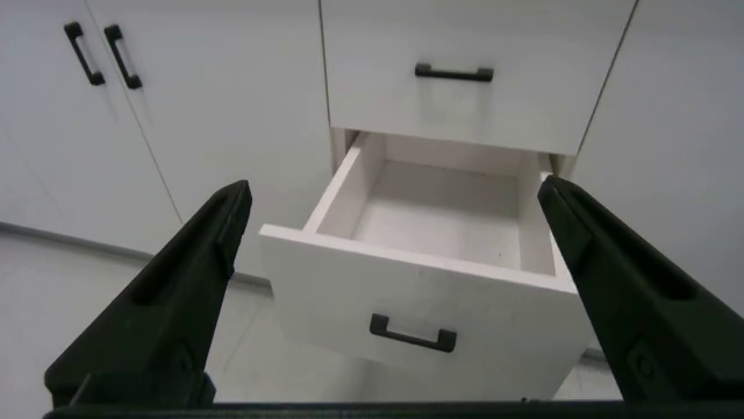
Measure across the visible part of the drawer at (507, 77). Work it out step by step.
Actual size ≈ 36.8 cm
Opposite edges: (328, 77), (605, 77)
Size in the image = 605 − 328 = 277 px
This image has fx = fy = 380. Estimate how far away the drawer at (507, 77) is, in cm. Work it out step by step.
Depth = focal length × actual size / size in the image = 380 × 36.8 / 277 = 50.5 cm
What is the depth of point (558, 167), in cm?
59.1
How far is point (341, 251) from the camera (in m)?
0.407
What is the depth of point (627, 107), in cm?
49.0
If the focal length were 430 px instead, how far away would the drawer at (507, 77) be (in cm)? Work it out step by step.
Depth = focal length × actual size / size in the image = 430 × 36.8 / 277 = 57.1 cm
